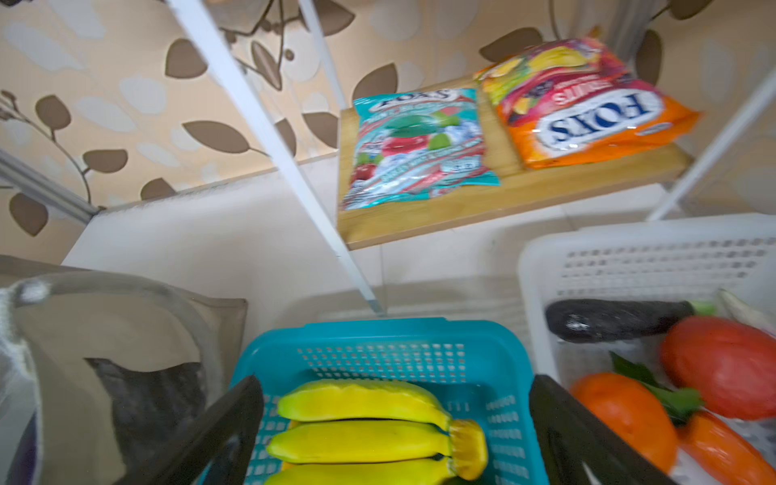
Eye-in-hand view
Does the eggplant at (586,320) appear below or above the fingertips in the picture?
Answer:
Above.
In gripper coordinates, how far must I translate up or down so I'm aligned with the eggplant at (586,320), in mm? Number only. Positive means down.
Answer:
104
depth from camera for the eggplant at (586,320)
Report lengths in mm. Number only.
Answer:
269
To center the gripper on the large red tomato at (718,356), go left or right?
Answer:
right
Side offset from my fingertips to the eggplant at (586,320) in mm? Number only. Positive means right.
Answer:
189
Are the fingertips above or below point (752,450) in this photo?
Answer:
Above.
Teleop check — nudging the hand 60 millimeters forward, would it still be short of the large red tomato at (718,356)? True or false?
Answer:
True.
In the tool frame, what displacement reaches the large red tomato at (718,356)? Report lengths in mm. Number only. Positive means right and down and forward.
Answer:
[252, 87, 85]
